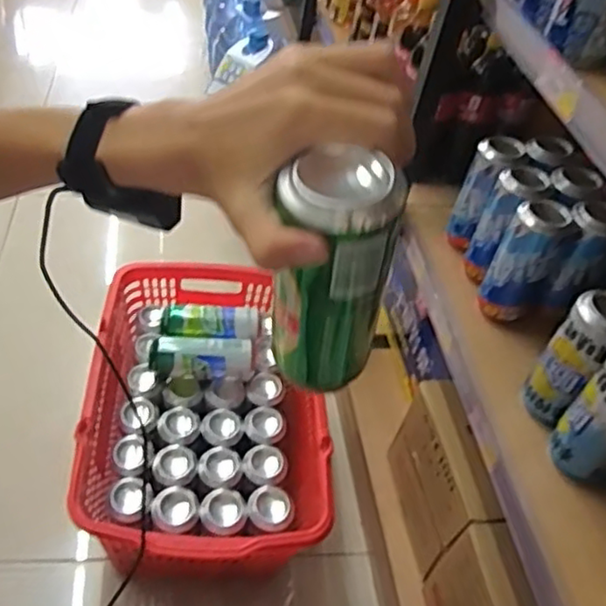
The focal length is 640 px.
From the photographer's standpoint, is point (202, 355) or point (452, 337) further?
point (202, 355)

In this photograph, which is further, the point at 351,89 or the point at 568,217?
the point at 568,217

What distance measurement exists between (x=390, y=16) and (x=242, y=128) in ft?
2.878

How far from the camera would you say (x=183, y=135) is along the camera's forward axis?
1.178 ft

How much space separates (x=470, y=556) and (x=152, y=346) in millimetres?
517

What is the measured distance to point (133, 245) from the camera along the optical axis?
1.489 metres

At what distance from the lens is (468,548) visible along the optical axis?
81.3 cm

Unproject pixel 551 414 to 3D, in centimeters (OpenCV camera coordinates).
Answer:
(26.3, 11.7, 73.7)

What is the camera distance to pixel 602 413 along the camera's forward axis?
64.8cm

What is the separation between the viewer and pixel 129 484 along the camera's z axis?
34.41 inches

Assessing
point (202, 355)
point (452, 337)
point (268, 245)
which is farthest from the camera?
point (202, 355)

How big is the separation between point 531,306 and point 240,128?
61.2cm

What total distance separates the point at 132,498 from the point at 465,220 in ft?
1.929

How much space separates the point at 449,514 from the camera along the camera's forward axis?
86.6 centimetres

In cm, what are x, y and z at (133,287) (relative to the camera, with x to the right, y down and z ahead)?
(-29.8, -2.8, 109.3)

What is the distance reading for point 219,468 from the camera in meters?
0.912

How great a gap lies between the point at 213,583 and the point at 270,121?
87.3cm

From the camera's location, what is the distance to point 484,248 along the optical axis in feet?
2.830

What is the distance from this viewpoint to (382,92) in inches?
13.13

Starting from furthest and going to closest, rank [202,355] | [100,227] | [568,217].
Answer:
[100,227] > [202,355] > [568,217]

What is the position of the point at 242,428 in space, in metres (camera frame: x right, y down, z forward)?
(-0.094, 0.190, 0.985)

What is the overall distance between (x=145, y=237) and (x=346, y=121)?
4.010 feet

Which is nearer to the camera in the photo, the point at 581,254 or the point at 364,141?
the point at 364,141
